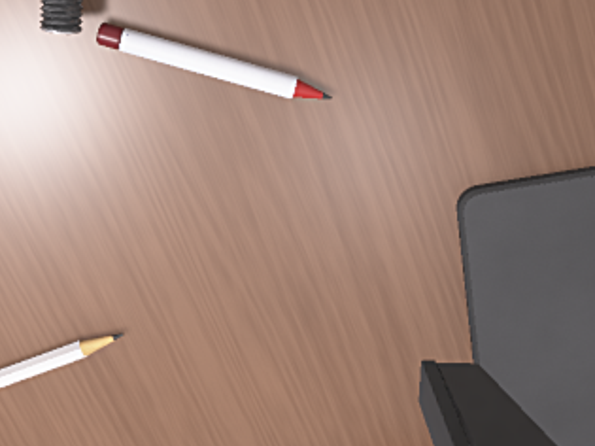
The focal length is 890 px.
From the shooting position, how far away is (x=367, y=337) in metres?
0.42

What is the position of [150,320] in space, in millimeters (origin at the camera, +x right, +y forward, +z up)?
(-70, 418, -46)

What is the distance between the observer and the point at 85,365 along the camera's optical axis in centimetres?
42.6

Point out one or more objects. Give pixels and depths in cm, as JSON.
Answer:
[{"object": "pencil", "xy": [33, 367], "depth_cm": 41.7}, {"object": "phone", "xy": [550, 299], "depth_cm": 40.9}, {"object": "pen", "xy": [204, 63], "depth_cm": 36.5}]

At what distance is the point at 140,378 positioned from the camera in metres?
0.43

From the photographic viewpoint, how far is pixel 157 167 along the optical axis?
0.39 metres

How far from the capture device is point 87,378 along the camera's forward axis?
1.407 ft

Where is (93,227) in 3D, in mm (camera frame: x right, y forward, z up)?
(-93, 401, -2)

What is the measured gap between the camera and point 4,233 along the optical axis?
1.314 feet

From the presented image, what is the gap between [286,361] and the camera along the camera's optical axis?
42.7cm

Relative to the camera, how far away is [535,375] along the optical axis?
0.42 meters
